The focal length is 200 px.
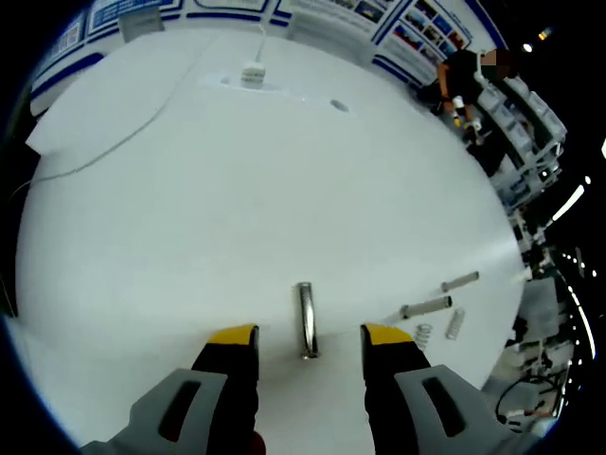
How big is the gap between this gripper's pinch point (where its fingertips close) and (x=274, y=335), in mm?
45

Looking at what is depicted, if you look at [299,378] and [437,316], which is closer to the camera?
[299,378]

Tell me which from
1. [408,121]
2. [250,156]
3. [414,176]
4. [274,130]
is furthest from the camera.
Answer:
[408,121]

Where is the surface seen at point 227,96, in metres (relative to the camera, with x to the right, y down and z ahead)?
(-0.119, -0.205, 0.237)

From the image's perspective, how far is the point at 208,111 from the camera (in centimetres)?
21.0

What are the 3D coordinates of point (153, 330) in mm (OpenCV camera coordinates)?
(-114, 74, 105)

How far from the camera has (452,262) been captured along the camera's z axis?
0.931ft

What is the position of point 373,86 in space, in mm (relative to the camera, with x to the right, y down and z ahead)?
(244, -528, 563)

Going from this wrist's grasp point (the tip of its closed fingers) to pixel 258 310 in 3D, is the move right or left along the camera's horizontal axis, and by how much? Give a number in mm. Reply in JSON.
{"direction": "left", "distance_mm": 41}

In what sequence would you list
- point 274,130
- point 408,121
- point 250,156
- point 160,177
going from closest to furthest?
1. point 160,177
2. point 250,156
3. point 274,130
4. point 408,121

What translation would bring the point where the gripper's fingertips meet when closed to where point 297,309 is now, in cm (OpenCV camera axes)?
(-1.1, 0.5, 4.2)

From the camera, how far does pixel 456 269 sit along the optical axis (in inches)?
11.11

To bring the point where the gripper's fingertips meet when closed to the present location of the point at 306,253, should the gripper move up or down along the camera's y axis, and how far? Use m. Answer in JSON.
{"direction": "up", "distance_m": 0.039}

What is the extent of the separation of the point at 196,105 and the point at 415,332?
1.332ft

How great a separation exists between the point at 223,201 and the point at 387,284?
0.190m

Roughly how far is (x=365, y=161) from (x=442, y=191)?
0.821ft

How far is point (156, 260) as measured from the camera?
5.01 inches

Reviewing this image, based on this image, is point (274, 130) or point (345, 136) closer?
point (274, 130)

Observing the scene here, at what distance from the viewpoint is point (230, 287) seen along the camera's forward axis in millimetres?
145

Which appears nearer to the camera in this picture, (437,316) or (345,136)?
(437,316)

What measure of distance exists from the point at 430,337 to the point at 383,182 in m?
0.233

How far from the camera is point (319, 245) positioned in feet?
0.630

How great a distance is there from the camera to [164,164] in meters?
0.160

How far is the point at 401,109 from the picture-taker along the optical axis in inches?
22.07

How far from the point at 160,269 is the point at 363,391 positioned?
20.9 cm

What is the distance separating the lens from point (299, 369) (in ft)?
0.445

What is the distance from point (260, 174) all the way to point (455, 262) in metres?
0.351
